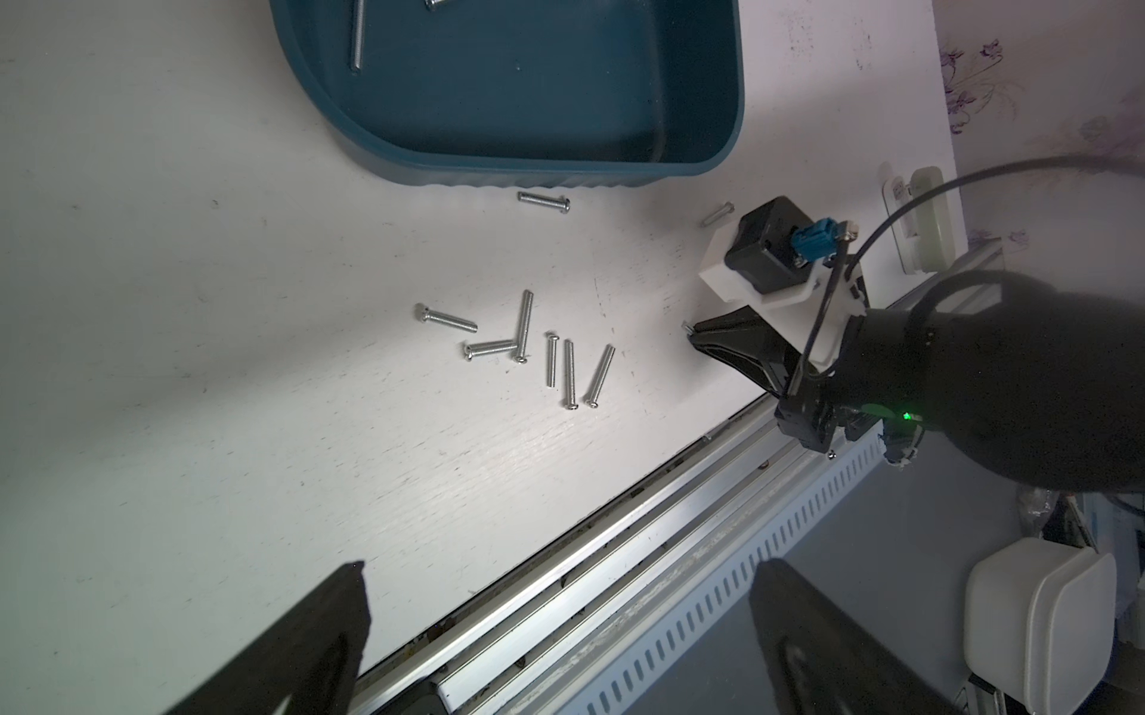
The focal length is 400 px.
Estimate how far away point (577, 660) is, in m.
0.282
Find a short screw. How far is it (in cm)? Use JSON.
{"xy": [550, 378], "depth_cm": 26.8}
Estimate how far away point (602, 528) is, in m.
0.291
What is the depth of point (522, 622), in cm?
26.7
